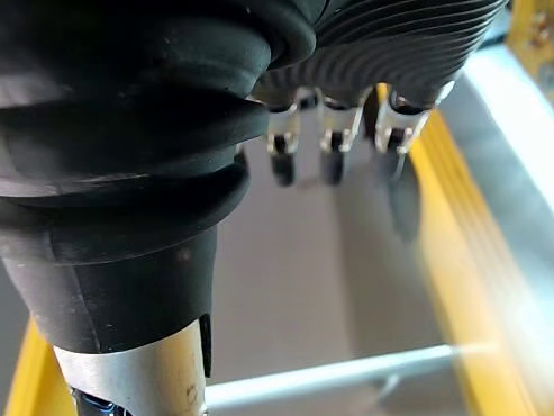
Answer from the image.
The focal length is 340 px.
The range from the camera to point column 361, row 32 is 8.9 centimeters.
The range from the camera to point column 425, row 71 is 10.7 centimeters.
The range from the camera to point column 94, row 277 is 6.2 centimeters.
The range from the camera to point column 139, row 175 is 5.6 centimeters.
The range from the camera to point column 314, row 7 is 6.7 centimeters.
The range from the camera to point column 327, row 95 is 14.9 centimeters.
